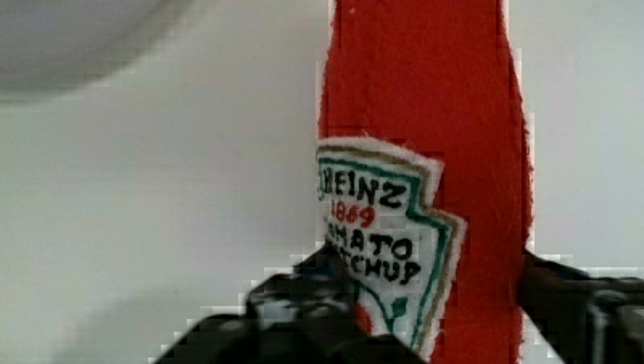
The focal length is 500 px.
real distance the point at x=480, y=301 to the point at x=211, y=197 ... 13.5 cm.
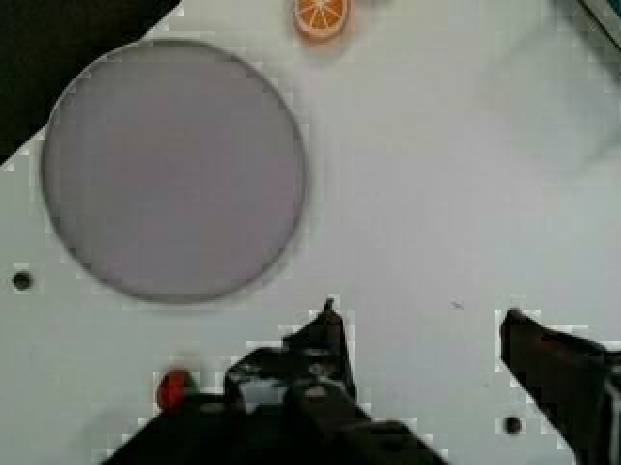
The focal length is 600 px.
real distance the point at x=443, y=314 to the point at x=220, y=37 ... 33.7 cm.
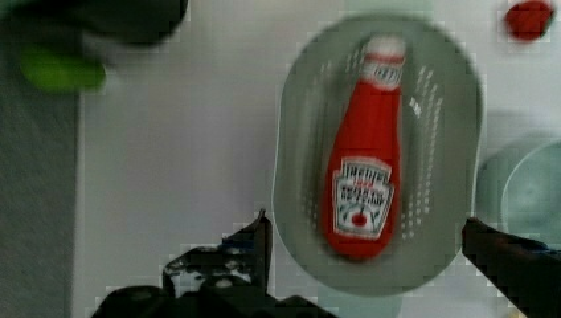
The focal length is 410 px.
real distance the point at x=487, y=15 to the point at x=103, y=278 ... 44.0 cm.
